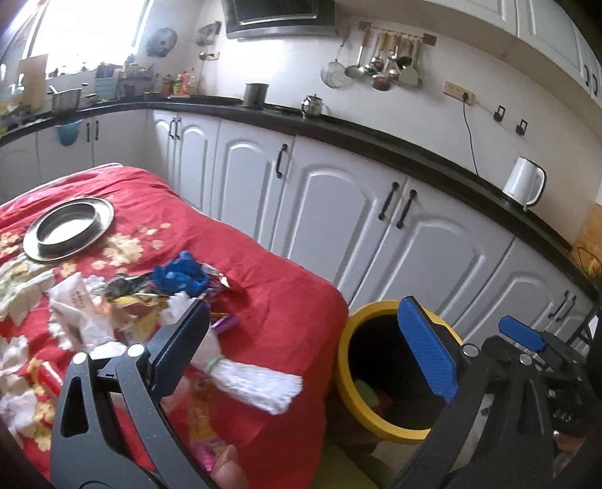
Distance (the surface at (379, 57), the surface at (123, 217)) - 1270 mm
distance camera to the surface at (266, 429) - 141 mm
the surface at (162, 130) range from camera - 1095 mm
the surface at (123, 217) depth value - 304 mm
direct distance the surface at (162, 130)–the surface at (266, 429) - 1482 mm
the surface at (273, 233) depth - 924 mm
3D dist the surface at (273, 233) to the surface at (365, 223) - 379 mm
the surface at (379, 57) distance from viewpoint - 867 mm
